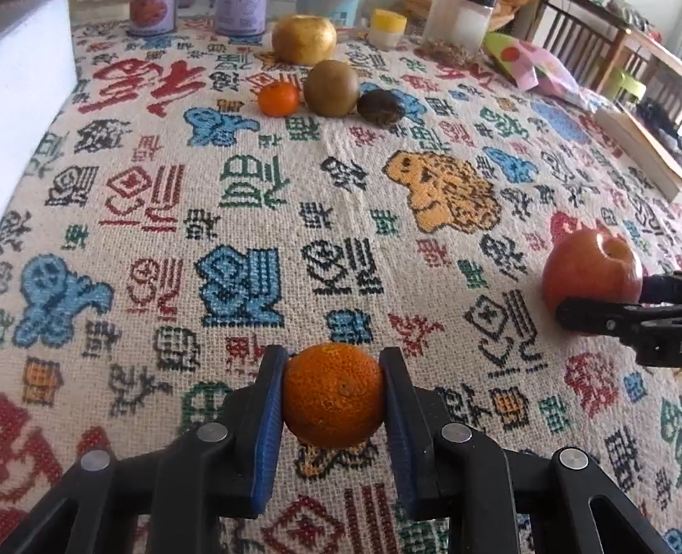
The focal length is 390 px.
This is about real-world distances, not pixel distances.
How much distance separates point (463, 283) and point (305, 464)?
0.14m

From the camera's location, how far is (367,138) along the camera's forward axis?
0.30 metres

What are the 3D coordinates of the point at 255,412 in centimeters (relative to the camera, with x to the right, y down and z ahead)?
(-1.9, 3.1, 8.5)

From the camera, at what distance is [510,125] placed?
388 mm

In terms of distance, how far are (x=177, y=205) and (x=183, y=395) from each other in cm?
11.7

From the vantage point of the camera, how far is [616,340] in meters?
0.23

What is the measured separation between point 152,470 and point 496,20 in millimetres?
2035

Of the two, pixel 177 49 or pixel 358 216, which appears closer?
pixel 358 216

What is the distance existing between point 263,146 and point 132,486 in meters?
0.25

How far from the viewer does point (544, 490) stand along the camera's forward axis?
0.06m

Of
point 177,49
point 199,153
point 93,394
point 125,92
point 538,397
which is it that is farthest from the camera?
point 177,49

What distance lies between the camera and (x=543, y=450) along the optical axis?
0.17 metres

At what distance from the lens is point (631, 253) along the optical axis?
0.623 feet

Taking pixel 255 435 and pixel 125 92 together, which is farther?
pixel 125 92

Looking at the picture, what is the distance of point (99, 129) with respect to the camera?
24.8 centimetres

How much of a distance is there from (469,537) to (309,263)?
174mm

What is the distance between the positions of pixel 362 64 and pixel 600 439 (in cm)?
42.1

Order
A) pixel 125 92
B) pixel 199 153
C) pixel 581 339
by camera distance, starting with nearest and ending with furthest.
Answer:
pixel 581 339 < pixel 199 153 < pixel 125 92

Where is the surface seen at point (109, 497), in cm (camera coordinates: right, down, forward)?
(-4.2, 4.1, 5.5)

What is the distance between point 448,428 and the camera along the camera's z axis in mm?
79

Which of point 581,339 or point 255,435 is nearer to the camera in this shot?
point 255,435

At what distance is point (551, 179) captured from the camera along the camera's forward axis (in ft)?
1.10

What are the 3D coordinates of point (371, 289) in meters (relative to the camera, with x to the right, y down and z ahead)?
(0.016, 0.007, 0.209)
